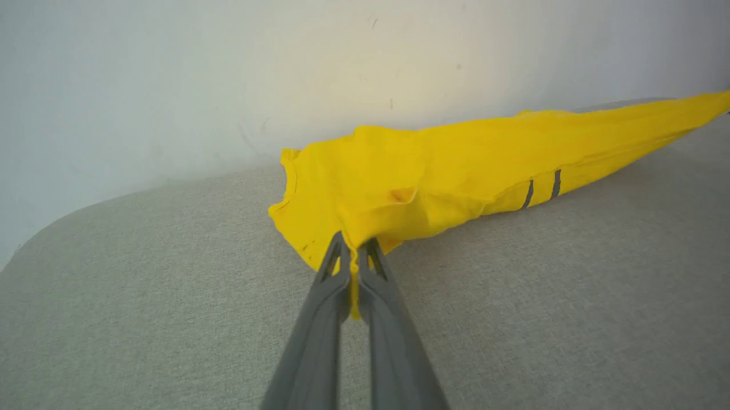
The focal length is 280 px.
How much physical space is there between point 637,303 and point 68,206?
0.765 metres

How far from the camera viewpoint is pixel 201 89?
414mm

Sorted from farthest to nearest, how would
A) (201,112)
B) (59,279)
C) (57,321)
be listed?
1. (201,112)
2. (59,279)
3. (57,321)

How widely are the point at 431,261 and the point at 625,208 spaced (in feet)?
0.649

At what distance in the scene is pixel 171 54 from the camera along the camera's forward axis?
0.373m

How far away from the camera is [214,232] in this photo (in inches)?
11.31

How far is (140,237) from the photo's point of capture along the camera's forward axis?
11.69 inches

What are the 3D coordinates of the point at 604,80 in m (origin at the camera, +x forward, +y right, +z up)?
(0.585, 0.521, 0.253)

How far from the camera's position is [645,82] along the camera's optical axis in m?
0.615

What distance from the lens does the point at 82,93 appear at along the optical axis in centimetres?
37.4

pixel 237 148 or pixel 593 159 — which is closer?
pixel 593 159

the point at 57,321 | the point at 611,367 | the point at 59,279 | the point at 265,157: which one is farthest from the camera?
the point at 265,157

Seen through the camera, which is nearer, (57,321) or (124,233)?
(57,321)

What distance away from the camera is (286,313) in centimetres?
20.7

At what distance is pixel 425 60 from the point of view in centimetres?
46.4

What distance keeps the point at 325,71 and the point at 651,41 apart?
0.676 meters

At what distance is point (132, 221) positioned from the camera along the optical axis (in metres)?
0.322

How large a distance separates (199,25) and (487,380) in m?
0.478

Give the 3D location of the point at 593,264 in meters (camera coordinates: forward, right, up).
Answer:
(0.216, 0.182, -0.053)

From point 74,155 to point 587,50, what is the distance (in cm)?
91.9

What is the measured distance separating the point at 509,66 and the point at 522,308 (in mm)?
475

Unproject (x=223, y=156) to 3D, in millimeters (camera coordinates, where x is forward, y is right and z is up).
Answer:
(491, -242, 70)

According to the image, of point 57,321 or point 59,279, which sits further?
point 59,279
